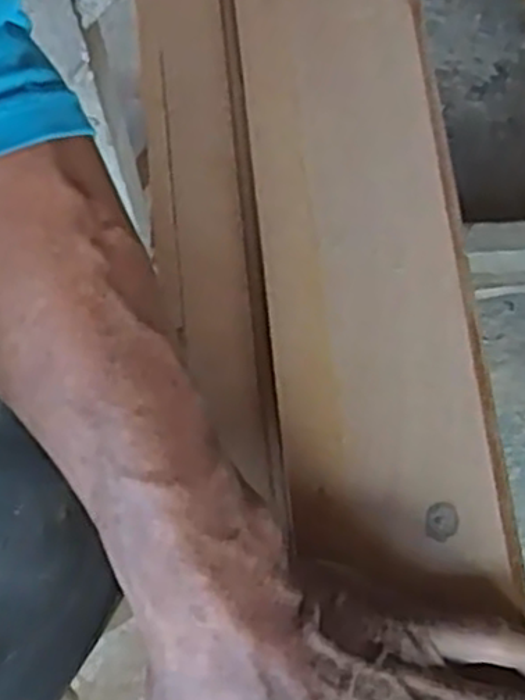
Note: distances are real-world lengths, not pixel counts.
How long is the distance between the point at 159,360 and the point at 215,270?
11.2cm

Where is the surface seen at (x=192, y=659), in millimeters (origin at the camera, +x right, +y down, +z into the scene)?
(-23, 101, 297)

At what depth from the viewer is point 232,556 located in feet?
0.986

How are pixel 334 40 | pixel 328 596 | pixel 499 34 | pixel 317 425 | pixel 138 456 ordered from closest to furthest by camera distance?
pixel 138 456, pixel 328 596, pixel 317 425, pixel 334 40, pixel 499 34

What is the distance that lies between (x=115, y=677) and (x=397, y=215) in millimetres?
966

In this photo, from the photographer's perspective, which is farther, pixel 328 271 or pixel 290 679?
pixel 328 271

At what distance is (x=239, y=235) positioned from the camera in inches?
16.25

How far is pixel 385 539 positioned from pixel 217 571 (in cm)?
9.4

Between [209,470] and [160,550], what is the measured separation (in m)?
0.032

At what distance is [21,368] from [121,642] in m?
0.988

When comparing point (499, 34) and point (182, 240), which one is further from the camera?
point (499, 34)

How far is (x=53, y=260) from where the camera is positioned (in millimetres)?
296

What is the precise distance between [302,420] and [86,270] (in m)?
0.121

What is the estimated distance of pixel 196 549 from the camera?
295 millimetres

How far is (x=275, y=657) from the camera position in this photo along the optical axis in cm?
30.0

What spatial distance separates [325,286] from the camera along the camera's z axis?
39.3 cm

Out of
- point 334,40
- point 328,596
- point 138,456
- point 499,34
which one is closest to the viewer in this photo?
point 138,456

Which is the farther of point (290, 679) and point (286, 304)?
point (286, 304)

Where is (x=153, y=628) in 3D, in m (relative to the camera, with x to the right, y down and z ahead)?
(-0.035, 0.090, 0.296)

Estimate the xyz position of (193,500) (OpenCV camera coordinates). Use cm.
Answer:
(-2.2, 4.9, 29.7)

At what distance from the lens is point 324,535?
1.194 ft

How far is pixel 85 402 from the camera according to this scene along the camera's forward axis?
294 mm

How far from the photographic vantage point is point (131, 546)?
0.965 ft
